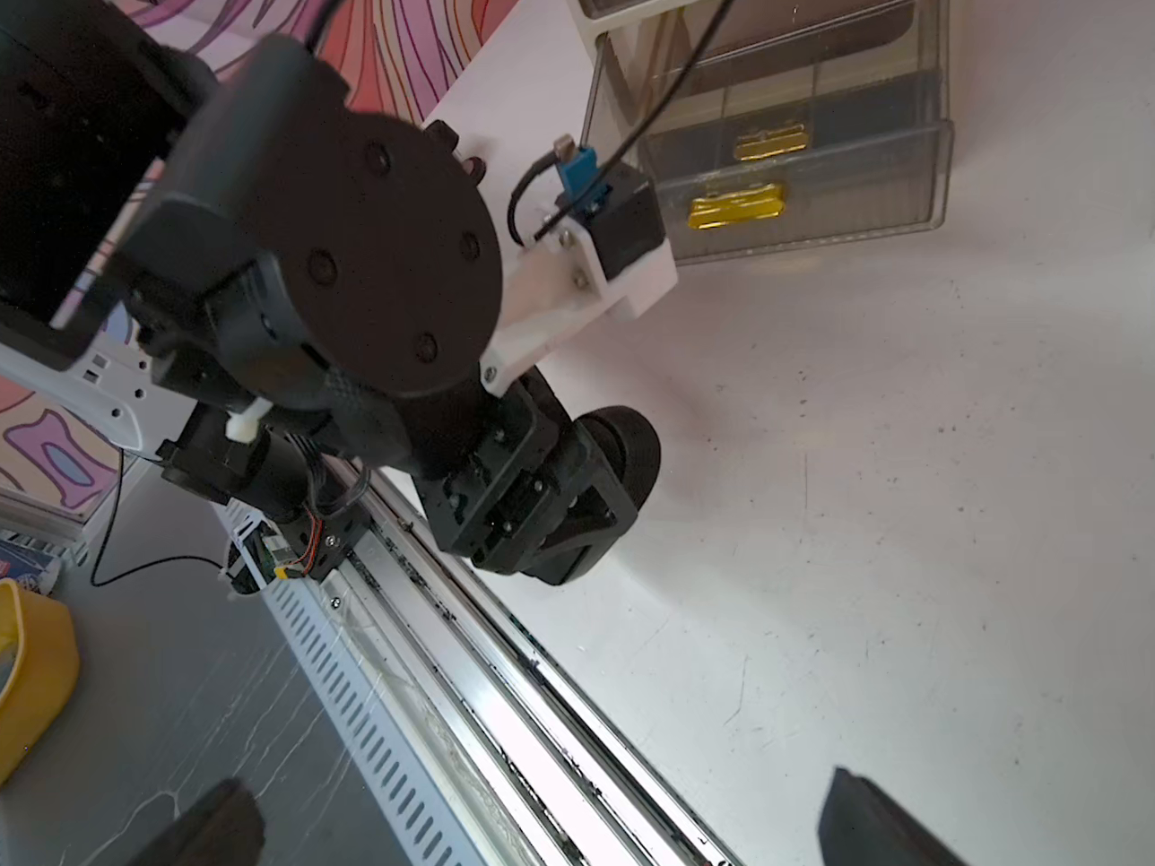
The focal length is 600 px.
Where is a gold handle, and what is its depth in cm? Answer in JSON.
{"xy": [759, 203], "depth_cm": 31.8}
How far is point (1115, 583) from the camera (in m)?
0.288
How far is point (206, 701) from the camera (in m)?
0.521
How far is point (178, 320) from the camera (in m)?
0.164
